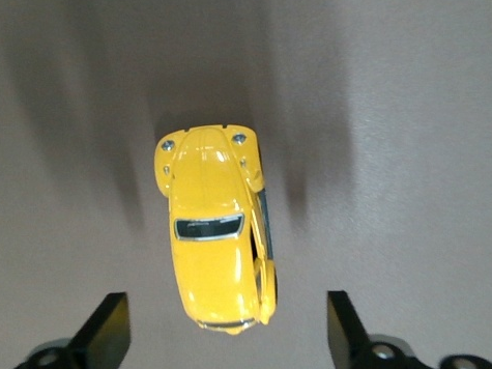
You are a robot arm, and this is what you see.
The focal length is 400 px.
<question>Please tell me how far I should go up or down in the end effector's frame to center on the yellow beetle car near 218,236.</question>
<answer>I'd say 30 millimetres up.</answer>
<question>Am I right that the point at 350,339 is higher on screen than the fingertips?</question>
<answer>No.</answer>
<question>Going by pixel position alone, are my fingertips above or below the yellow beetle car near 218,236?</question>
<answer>The fingertips appear below the yellow beetle car near 218,236 in the image.</answer>
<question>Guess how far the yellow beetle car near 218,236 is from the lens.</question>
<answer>The camera is 155 millimetres from the yellow beetle car near 218,236.</answer>
